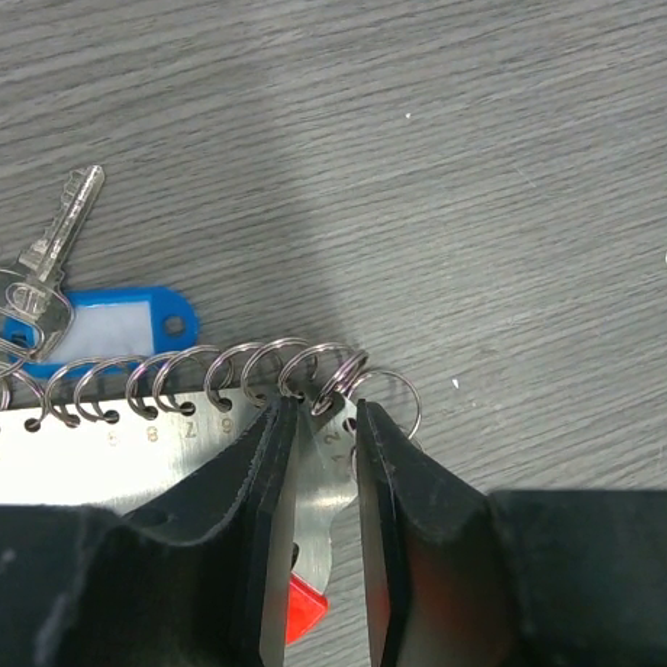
Sweeping a vertical line from the image's left edge toward its right, would it reach the blue tag seen at (148, 321) before the silver key seen at (22, 292)?

no

If you stood behind the camera looking the way it points, which hand would be on the side of the blue tag seen at (148, 321): left or right?

left

To set a cup down right next to the silver key seen at (22, 292), which side of the image should it go on, left or right?

left

Turn the image upside down: which of the silver key seen at (22, 292) or the red curved tag seen at (309, 606) would now appear higher?

the red curved tag

